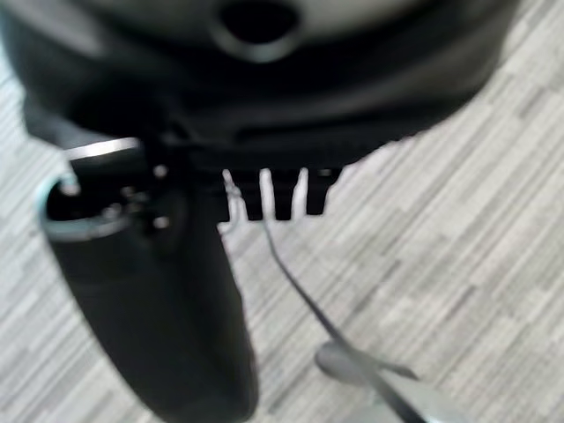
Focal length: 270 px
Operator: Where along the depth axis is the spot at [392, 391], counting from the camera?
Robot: About 118 millimeters.
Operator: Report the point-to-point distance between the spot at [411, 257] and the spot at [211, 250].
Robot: About 612 millimeters.
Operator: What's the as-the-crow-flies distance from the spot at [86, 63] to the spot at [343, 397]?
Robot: About 655 millimeters.
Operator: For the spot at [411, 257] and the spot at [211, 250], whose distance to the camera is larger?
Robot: The spot at [411, 257].
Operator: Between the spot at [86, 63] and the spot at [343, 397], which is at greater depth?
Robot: The spot at [343, 397].
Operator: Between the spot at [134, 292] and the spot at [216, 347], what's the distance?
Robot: About 34 millimeters.
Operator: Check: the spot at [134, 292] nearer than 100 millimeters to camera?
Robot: Yep.
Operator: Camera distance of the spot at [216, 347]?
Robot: About 85 millimeters.
